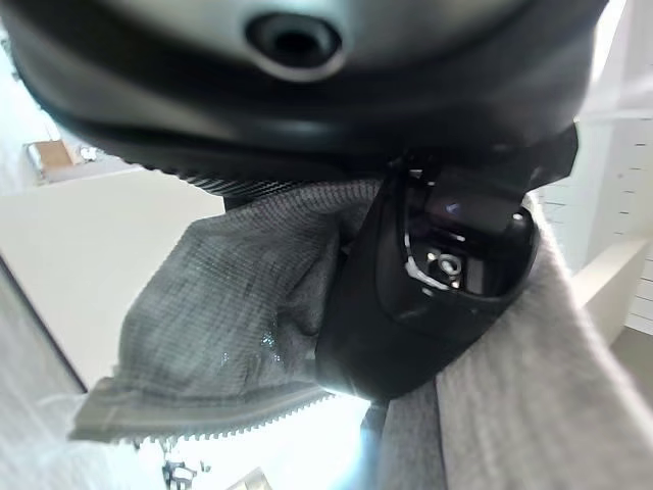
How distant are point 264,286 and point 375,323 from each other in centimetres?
3.2

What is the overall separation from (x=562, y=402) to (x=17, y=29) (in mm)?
100

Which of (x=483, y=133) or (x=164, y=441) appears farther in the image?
(x=164, y=441)

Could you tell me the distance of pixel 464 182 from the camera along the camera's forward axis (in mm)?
61

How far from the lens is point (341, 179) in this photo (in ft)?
0.23

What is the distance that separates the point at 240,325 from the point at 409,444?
0.05 meters

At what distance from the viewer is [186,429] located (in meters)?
0.08

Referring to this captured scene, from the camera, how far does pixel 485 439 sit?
6.1 centimetres

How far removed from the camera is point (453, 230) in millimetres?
65

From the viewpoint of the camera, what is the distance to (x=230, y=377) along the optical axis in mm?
84

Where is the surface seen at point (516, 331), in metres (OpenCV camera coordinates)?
(0.034, 0.015, 0.061)

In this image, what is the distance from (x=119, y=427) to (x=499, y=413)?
8.8 cm

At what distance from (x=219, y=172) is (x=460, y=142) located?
50 mm

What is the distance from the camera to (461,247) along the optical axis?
0.213ft

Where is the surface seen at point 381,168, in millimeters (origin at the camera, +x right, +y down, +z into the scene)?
(9, -19, 67)

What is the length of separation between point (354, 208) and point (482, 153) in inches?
1.17

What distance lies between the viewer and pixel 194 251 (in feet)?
0.24

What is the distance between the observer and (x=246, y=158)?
6.3 cm

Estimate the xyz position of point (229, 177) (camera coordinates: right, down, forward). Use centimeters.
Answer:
(-2.5, -1.8, 6.8)
